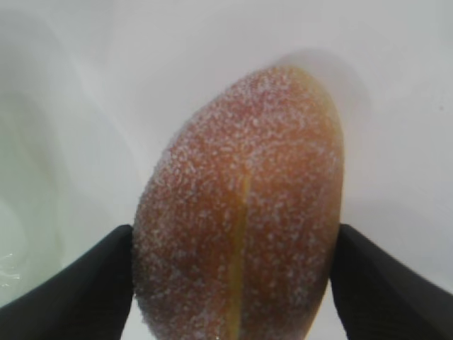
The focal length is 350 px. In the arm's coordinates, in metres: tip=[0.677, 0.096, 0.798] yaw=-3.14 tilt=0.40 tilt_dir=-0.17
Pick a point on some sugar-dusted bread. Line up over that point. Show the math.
Sugar-dusted bread: pixel (241, 213)
Where the gripper would land: (234, 250)
Gap right in the image ≈ 0.011 m
Gap up in the image ≈ 0.027 m
Image right, in the arm's axes = (cos(yaw), sin(yaw)) = (cos(-3.14), sin(-3.14)) = (-1.000, -0.002)
Image up, in the arm's axes = (-sin(yaw), cos(yaw)) = (0.002, -1.000)
Move = gap right · image right + gap up · image up = 0.011 · (-1.000, -0.002) + 0.027 · (0.002, -1.000) = (-0.011, -0.027) m
New position = tip + move = (0.677, 0.096) + (-0.011, -0.027) = (0.666, 0.069) m
Length of the move = √((-0.011)² + (-0.027)²) = 0.029 m
Lined up before moving (within 0.02 m)? 0.029 ≥ 0.02, so no
